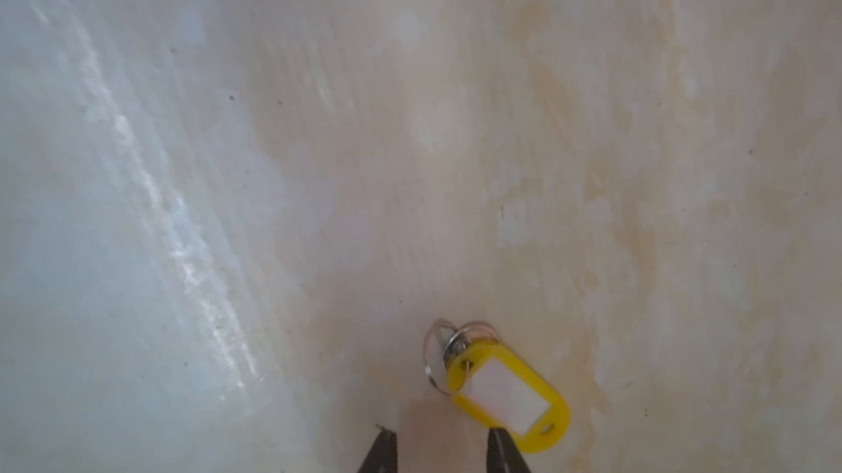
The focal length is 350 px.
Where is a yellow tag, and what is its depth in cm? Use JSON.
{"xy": [500, 392], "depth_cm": 11.1}
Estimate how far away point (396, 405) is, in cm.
10.5
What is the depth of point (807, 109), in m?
0.119
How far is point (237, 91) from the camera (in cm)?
7.9
